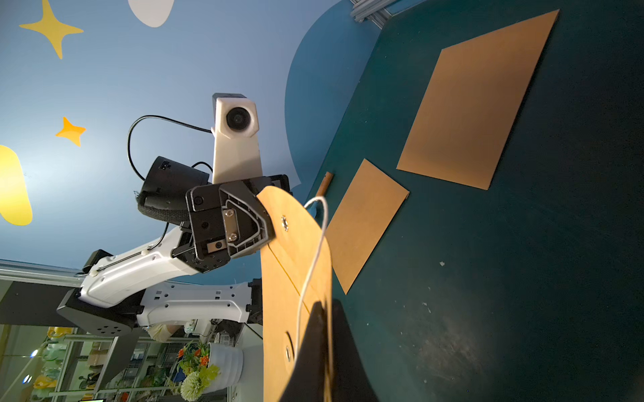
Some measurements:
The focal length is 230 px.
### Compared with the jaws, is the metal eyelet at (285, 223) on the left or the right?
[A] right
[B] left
[B] left

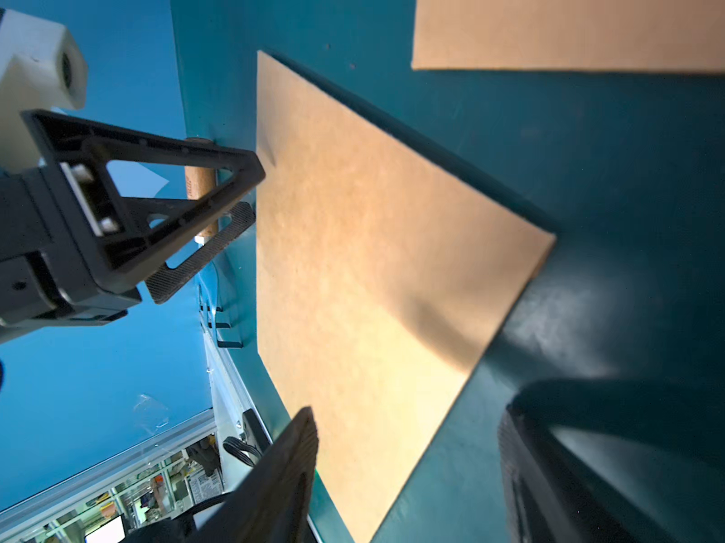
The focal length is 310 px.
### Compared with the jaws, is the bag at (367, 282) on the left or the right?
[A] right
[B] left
[B] left

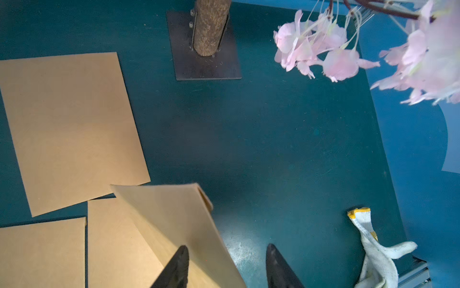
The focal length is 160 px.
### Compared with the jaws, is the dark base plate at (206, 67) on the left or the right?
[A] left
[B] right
[A] left

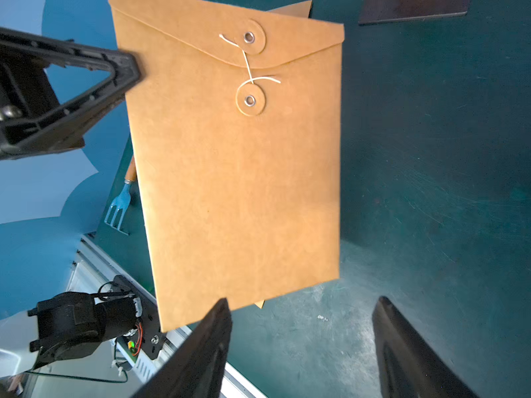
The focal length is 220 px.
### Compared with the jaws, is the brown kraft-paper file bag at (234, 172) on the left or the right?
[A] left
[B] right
[A] left

